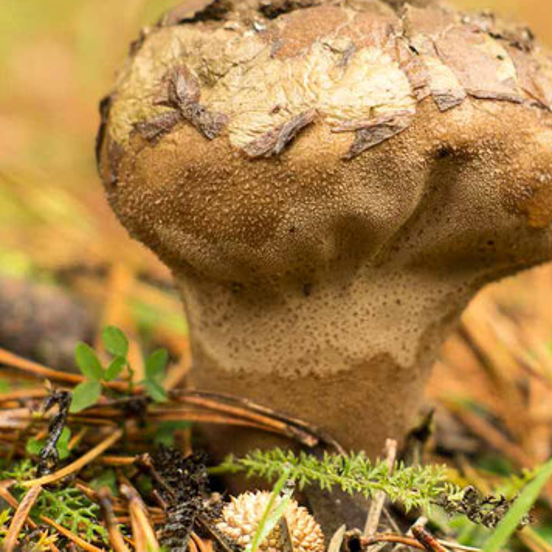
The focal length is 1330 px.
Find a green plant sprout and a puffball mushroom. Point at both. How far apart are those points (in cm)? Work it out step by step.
Green plant sprout: pixel (115, 369), depth ~ 20.8 cm
Puffball mushroom: pixel (343, 182), depth ~ 18.9 cm
Offset across the image ~ 4.7 cm
Depth offset = 20.8 - 18.9 = 1.9 cm
Straight-line distance = sqrt(offset across the image**2 + depth offset**2) = sqrt(4.7**2 + 1.9**2) = 5.1 cm
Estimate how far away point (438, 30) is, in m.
0.197
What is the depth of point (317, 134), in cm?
18.6
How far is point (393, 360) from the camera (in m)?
0.215
